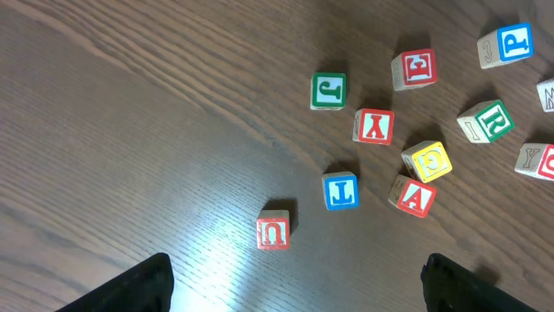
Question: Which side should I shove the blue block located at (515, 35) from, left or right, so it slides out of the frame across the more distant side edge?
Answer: right

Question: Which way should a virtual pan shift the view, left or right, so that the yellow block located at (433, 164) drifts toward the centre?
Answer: right

